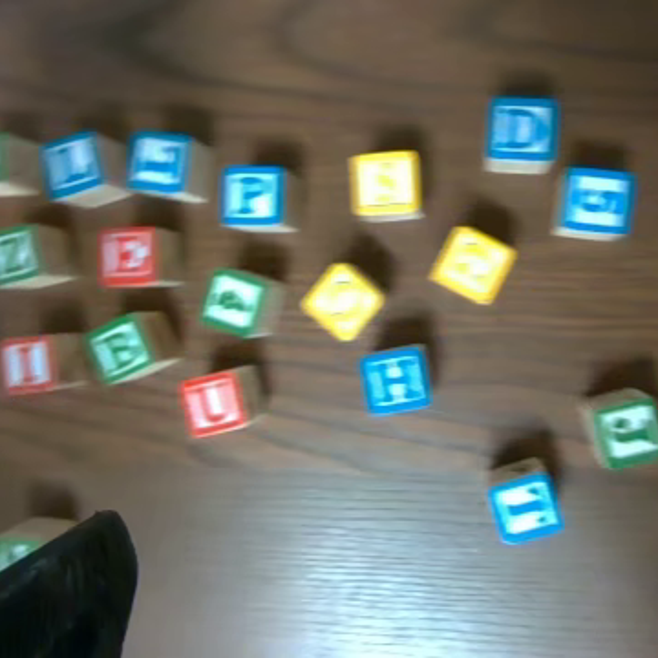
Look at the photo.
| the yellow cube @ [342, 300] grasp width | 3.3 cm |
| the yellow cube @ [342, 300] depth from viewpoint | 30.0 cm |
